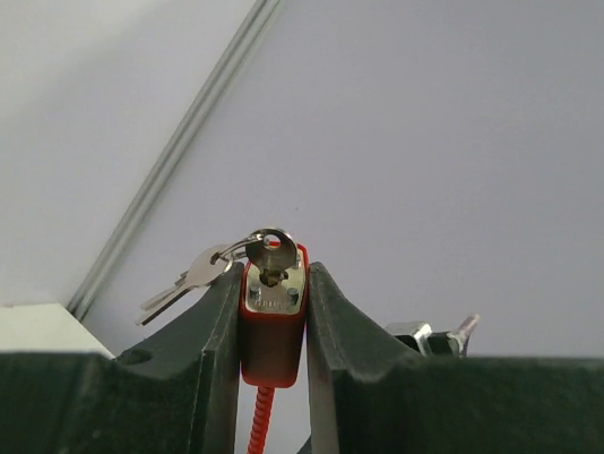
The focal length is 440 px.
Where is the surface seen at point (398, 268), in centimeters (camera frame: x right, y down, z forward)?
(14.6, 6.3, 67.5)

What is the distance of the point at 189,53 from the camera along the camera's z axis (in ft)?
2.29

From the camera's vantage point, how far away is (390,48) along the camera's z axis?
27.93 inches

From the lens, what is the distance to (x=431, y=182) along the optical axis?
671 mm

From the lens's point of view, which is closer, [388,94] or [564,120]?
[564,120]

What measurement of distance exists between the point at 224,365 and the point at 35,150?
59.4cm

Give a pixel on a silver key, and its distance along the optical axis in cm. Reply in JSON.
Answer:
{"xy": [276, 251], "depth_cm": 12.8}

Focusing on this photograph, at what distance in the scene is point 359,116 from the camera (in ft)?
2.34

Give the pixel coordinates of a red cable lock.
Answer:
(272, 331)

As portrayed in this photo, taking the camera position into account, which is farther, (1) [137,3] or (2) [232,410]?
(1) [137,3]

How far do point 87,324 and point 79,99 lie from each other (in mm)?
448

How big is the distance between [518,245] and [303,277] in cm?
58.6

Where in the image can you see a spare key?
(188, 277)

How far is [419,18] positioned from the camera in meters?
0.70

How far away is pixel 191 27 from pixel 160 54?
0.07 m

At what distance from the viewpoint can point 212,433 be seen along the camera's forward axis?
0.08m

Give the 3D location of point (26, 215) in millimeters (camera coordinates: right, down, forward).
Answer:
(-396, -16, 613)

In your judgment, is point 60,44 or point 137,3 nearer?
point 60,44

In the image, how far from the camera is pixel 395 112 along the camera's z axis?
0.70 meters

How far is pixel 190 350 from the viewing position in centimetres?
7.9
